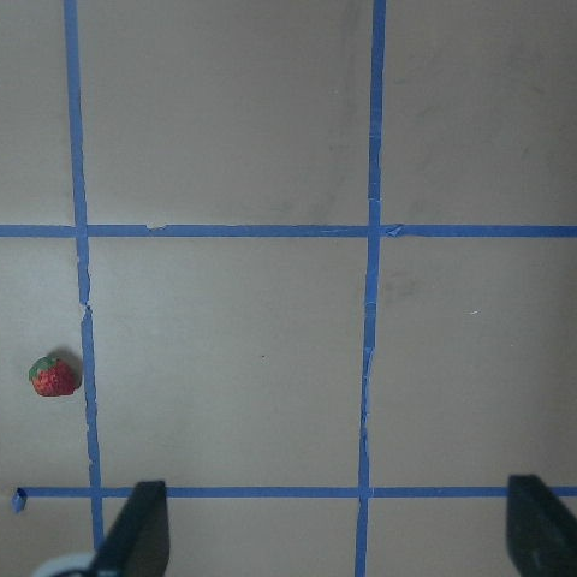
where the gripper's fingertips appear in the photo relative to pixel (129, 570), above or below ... above
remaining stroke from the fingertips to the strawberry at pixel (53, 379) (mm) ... 293
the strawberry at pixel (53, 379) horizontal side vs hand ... left
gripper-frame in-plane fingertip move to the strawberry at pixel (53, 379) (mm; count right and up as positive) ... (-211, -46)
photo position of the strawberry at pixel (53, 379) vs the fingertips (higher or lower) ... higher
